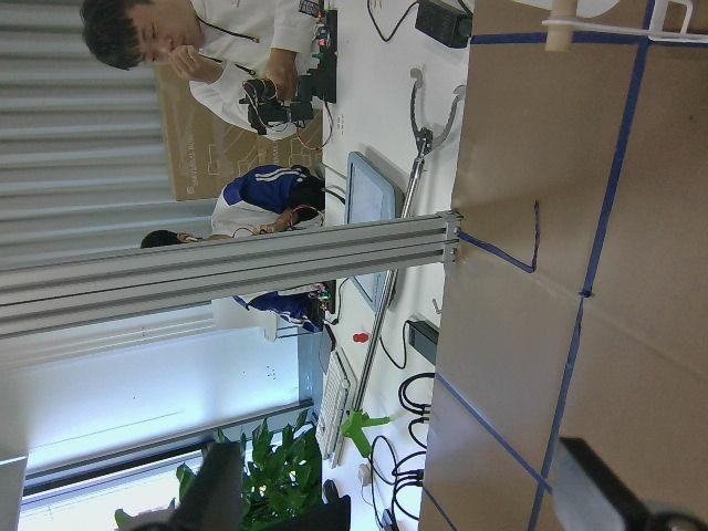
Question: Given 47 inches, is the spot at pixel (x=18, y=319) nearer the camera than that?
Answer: yes

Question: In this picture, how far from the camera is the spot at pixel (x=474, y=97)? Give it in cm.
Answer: Looks like 63 centimetres.

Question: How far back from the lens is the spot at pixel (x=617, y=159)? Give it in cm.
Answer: The spot at pixel (x=617, y=159) sits about 46 centimetres away.

